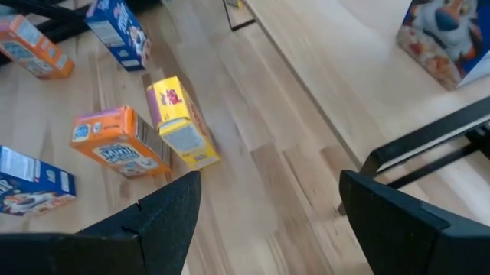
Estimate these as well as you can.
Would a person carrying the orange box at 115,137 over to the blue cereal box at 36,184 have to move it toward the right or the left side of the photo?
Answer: left
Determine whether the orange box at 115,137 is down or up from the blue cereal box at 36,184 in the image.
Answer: up
